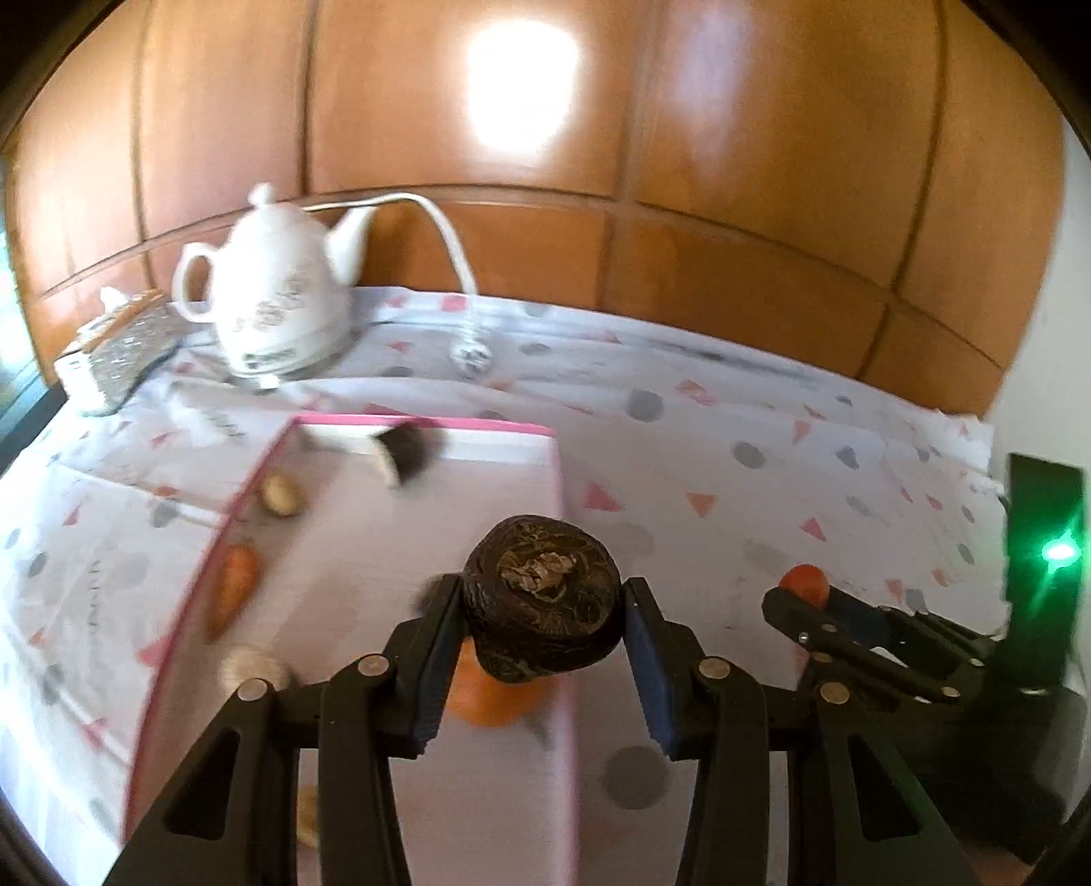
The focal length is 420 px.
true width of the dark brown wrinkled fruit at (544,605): 0.043 m
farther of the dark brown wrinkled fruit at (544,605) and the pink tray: the pink tray
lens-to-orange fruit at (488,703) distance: 0.138 m
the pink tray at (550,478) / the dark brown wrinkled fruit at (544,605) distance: 0.144 m
